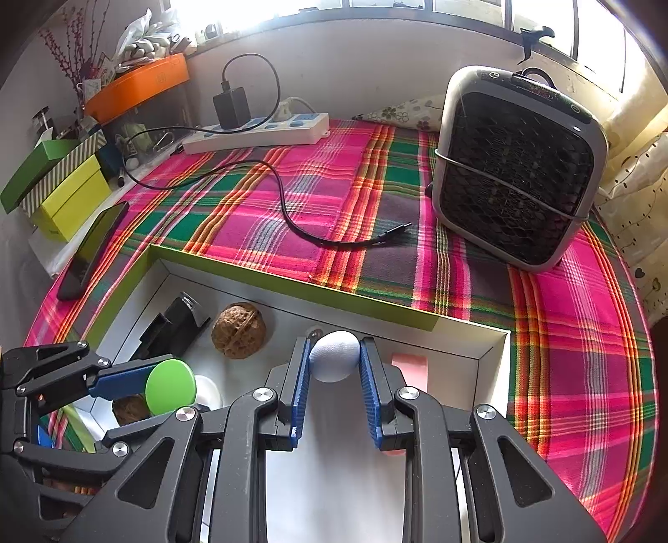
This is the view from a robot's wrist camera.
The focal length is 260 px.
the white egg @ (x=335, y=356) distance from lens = 0.11 m.
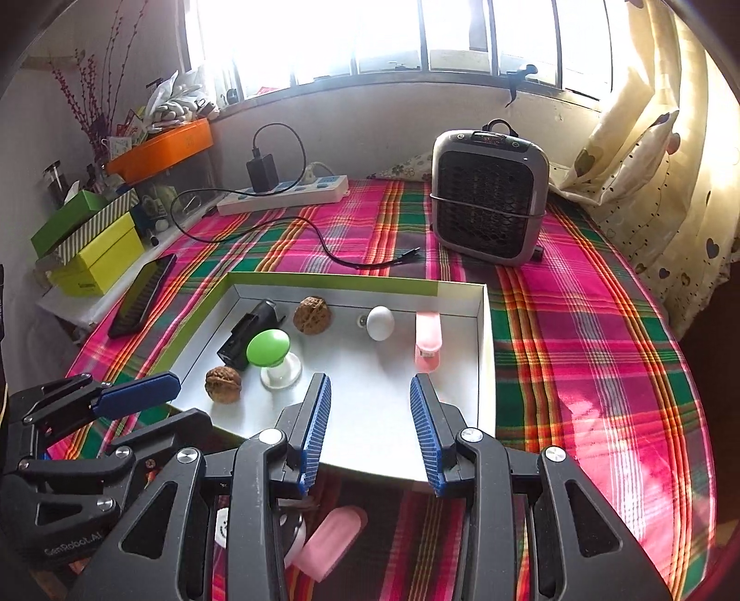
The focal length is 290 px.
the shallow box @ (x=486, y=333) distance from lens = 0.18 m.
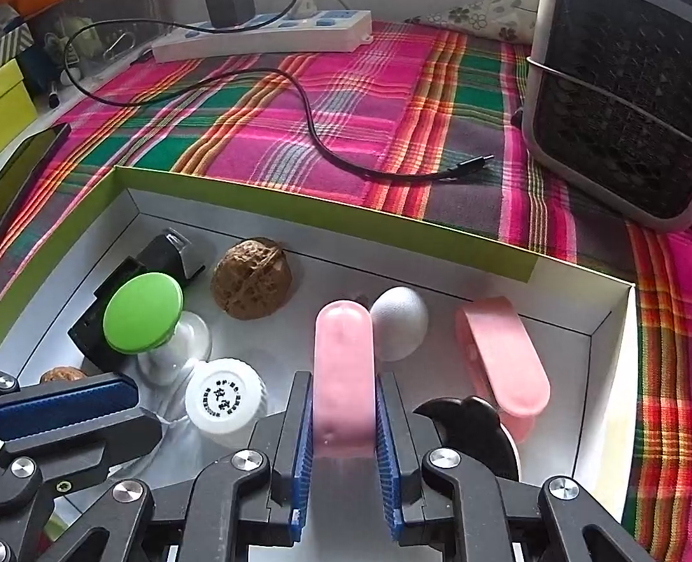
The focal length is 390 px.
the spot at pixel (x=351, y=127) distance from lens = 0.23 m.
